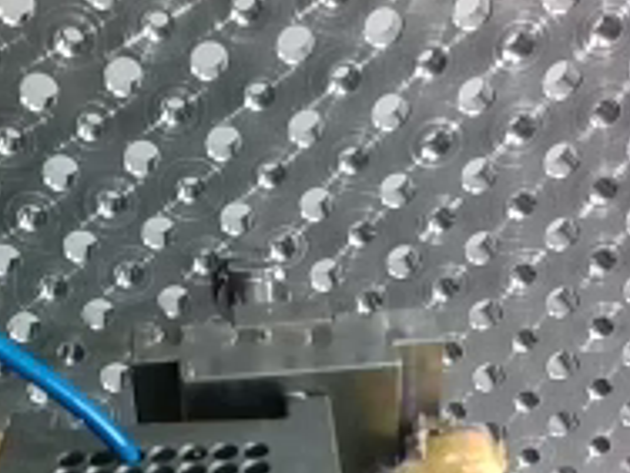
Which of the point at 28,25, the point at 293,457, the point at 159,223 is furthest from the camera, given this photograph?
the point at 159,223

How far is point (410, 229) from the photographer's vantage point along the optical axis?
258 millimetres

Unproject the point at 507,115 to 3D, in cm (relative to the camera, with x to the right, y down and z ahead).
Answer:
(4.5, -2.8, 24.8)

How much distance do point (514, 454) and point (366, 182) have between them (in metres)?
0.097

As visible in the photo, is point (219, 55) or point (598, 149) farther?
point (598, 149)

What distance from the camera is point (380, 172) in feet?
0.821

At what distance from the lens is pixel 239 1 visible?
0.228 meters

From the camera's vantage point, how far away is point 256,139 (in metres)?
0.242

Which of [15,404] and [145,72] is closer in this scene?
[145,72]

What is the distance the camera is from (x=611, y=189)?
0.855 feet

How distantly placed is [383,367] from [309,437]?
0.015 m

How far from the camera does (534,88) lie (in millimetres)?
247

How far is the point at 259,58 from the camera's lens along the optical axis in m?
0.234

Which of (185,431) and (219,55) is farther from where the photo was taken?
(219,55)

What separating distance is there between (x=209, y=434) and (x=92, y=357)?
5.87 inches

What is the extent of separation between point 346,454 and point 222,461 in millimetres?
20

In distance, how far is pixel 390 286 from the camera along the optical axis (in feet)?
0.865

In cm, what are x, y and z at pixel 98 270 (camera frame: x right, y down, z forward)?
(-5.4, 0.8, 25.1)

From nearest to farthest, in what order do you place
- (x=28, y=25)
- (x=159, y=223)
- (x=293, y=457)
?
(x=293, y=457)
(x=28, y=25)
(x=159, y=223)

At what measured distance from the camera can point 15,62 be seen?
0.744 ft

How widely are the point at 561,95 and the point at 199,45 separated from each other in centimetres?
8.6

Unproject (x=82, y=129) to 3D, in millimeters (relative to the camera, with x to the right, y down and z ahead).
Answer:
(-55, -25, 235)

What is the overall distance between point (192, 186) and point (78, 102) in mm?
34
